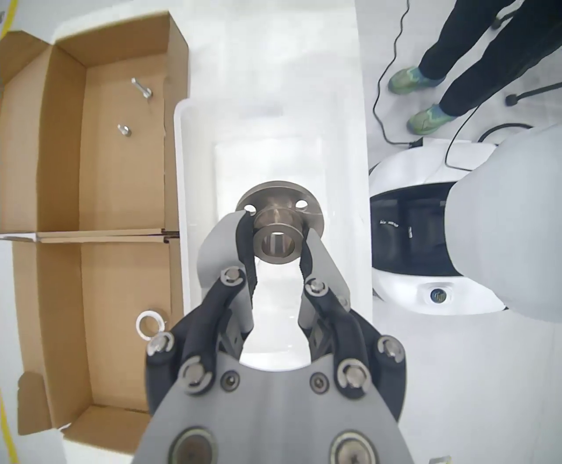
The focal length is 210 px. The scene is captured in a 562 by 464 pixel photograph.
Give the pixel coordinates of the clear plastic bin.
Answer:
[183,175]

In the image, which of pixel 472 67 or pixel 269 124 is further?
pixel 472 67

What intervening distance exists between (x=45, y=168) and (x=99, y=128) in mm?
109

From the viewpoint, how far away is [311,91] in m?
0.326

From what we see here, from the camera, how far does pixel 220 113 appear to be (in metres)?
0.263

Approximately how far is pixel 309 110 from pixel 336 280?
31.8cm

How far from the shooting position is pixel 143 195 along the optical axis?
0.341 metres

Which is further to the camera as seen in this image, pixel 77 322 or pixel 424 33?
pixel 424 33

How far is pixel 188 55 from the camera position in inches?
13.20

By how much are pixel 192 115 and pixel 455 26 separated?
1033mm

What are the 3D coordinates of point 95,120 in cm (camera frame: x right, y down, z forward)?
(-31.7, -20.2, 35.0)

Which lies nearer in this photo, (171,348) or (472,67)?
(171,348)

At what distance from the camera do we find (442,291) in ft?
2.116

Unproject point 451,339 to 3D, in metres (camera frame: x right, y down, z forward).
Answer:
(0.889, 0.525, 1.000)

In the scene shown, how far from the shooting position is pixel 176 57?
298 millimetres

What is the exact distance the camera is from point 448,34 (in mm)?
688

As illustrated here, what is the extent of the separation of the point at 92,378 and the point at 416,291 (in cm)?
86.3

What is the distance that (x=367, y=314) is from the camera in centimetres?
31.5
